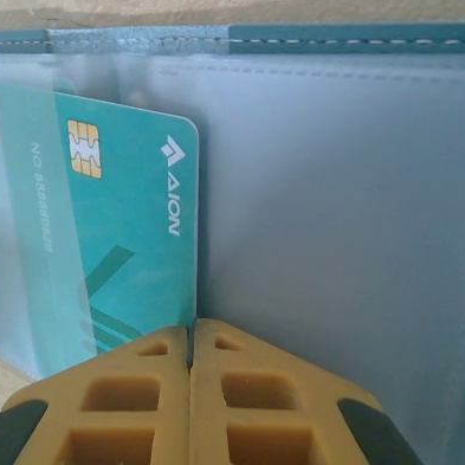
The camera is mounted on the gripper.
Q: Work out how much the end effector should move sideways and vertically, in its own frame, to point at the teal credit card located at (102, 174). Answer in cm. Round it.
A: 2cm left and 3cm up
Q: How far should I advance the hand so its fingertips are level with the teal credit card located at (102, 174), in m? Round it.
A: about 0.02m
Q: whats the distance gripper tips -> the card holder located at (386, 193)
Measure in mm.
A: about 49mm
